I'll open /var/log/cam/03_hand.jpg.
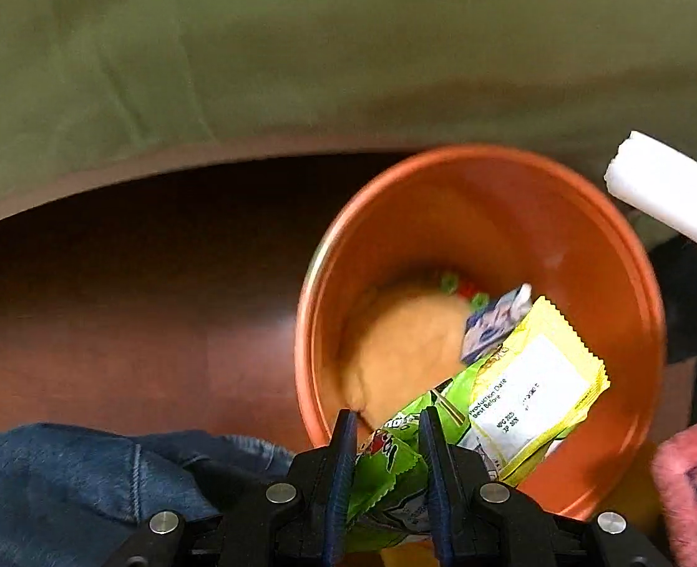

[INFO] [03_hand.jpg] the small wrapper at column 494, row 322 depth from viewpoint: 12.2 inches
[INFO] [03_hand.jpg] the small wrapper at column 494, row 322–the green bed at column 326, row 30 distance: 10.2 inches
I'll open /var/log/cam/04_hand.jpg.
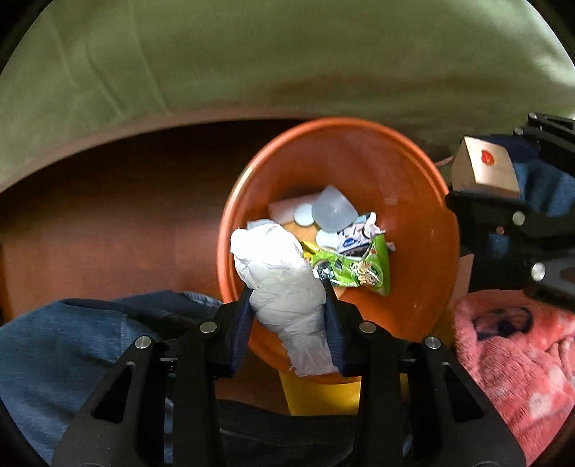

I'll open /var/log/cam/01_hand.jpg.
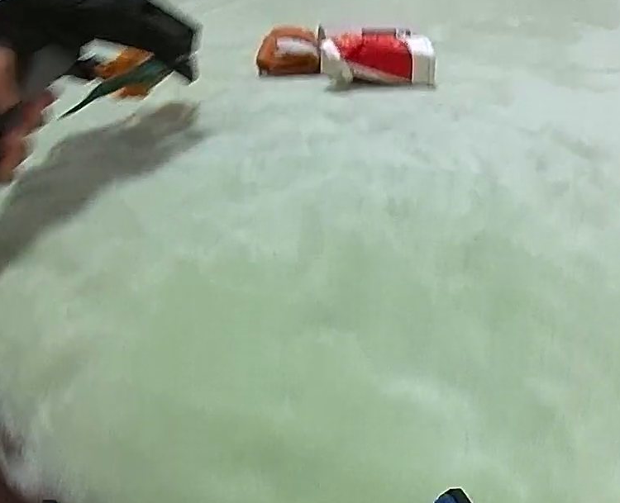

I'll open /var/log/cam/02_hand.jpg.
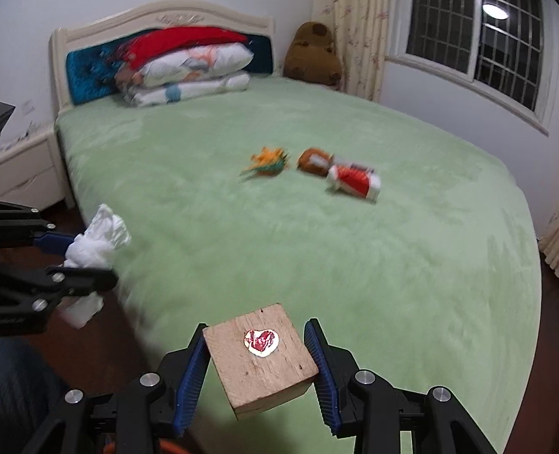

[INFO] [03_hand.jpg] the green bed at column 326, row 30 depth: 6.1 inches
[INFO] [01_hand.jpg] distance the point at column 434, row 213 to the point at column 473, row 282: 1.9 inches
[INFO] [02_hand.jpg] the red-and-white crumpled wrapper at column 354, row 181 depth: 15.6 inches
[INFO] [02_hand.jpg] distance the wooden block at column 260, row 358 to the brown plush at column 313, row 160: 16.0 inches
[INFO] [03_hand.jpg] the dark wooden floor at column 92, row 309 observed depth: 18.1 inches
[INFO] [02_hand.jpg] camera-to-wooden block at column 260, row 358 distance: 3.6 inches
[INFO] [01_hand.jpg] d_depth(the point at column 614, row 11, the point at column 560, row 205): 20.8 inches
